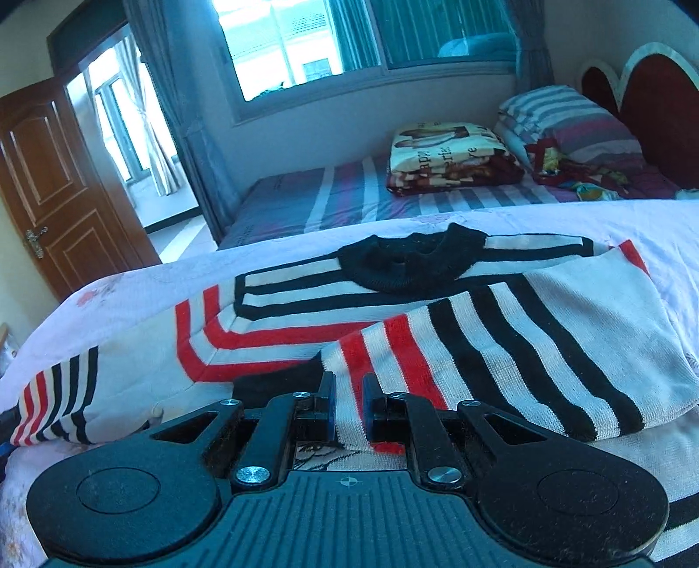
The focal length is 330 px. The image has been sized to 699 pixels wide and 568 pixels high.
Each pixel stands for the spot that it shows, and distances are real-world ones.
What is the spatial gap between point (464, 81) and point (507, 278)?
1.568 m

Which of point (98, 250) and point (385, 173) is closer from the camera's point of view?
point (385, 173)

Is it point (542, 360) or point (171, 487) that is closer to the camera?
point (171, 487)

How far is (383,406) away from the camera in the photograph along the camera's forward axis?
0.093 metres

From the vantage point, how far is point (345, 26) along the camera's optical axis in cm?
131.9

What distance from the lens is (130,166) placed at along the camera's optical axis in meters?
2.861

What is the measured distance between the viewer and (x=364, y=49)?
1.389m

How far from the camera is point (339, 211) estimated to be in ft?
3.659

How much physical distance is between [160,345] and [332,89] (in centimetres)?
156.5

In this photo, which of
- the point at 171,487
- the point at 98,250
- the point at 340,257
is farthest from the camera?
the point at 98,250

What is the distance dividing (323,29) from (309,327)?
1884 mm

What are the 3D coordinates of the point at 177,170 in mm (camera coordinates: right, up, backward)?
(-1861, 1399, -2910)

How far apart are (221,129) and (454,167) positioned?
1.252 m

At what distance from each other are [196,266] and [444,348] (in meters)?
0.374

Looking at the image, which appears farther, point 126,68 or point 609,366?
point 126,68

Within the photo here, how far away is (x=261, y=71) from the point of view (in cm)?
146.4

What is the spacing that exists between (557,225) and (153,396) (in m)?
0.454

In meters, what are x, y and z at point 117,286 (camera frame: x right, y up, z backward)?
(-0.409, 0.025, -0.459)

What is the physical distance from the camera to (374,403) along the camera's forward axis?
0.095 metres

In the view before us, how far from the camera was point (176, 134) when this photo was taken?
137.2 cm

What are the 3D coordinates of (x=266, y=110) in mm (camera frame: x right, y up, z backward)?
(-450, 1007, -1463)

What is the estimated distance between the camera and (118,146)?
2.680 meters

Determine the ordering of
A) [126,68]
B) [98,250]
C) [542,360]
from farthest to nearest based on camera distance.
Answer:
[126,68] → [98,250] → [542,360]
